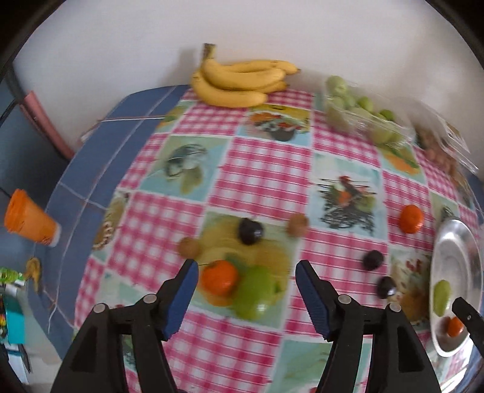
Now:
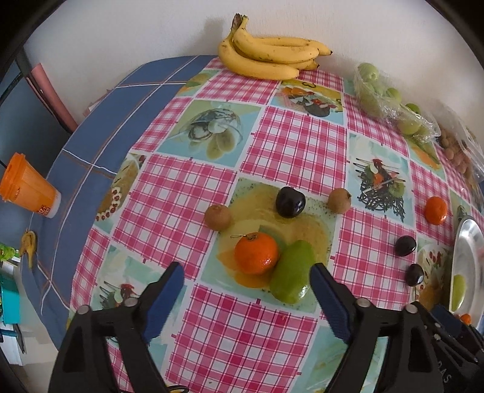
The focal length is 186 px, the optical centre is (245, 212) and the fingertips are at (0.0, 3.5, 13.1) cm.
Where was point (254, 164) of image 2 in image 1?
[219, 197]
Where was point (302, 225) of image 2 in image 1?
[262, 250]
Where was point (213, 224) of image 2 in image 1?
[185, 254]
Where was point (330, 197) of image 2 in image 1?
[291, 222]
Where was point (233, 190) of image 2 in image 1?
[202, 222]
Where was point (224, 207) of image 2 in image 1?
[194, 238]
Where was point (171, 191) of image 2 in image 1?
[152, 225]
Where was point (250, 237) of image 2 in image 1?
[212, 265]
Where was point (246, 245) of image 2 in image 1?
[210, 271]
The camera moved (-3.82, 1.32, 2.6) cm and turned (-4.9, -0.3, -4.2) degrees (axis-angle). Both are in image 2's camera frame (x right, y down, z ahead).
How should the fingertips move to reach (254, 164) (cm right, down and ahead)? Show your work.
Same point in image 1: (219, 197)
Lens distortion: small
With the camera's turn undone = (219, 197) rotated by (4.9, 0.3, 4.2) degrees = (221, 179)
Parallax in x = 221 − 254 = -33 px
Pixels from centre = 221 − 245 = -24 px
Depth = (focal length × move right − pixels from centre × move ahead) / parallax = (186 × (-3.82) − (-24) × 2.6) / (-33) = (-710.52 − (-62.4)) / (-33) = -648.12 / (-33) = 19.6 cm
Right of the camera = (x − centre x) × depth / focal length = (254 − 245) × 19.6 / 186 = 0.9 cm
Down from the camera = (y − centre y) × depth / focal length = (164 − 212) × 19.6 / 186 = -5.1 cm
Offset = (right, down, depth) − fingertips = (0.9, -5.1, 19.6) − (0.0, 3.5, 13.1) = (0.9, -8.6, 6.5) cm
If I closed now, would that point be between the fingertips? no
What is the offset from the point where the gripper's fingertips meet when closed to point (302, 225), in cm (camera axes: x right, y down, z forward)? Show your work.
Same point in image 1: (262, 250)
Lens distortion: small
With the camera's turn undone = (262, 250) rotated by (4.9, 0.3, 4.2) degrees = (261, 235)
Parallax in x = 261 − 302 = -41 px
Pixels from centre = 261 − 245 = 16 px
Depth = (focal length × move right − pixels from centre × move ahead) / parallax = (186 × (-3.82) − 16 × 2.6) / (-41) = (-710.52 − 41.6) / (-41) = -752.12 / (-41) = 18.3 cm
Right of the camera ≈ 5.9 cm
Down from the camera ≈ 1.3 cm
Offset = (right, down, depth) − fingertips = (5.9, 1.3, 18.3) − (0.0, 3.5, 13.1) = (5.9, -2.2, 5.2) cm
If I closed now, would that point be between the fingertips? no
